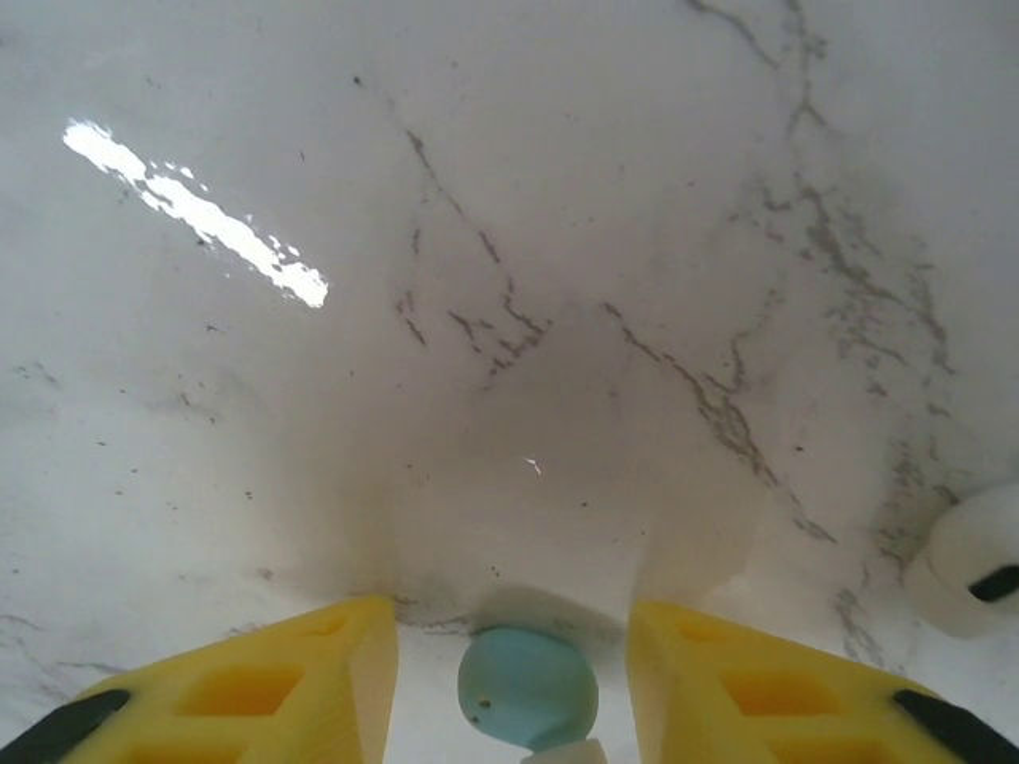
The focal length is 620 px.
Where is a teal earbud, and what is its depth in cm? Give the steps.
Position in the image: (527, 689)
Edge pixels: (461, 665), (597, 711)
Span in pixels = √((597 - 461)² + (711 - 665)²) = 144 px
Actual span ≈ 2.2 cm
Depth = focal length · actual span / span in pixels = 620 · 2.2 / 144 = 9.5 cm
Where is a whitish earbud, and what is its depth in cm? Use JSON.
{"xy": [972, 557], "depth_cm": 7.2}
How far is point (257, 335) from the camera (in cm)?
7.5
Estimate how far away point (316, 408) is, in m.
0.08
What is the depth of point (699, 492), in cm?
8.2
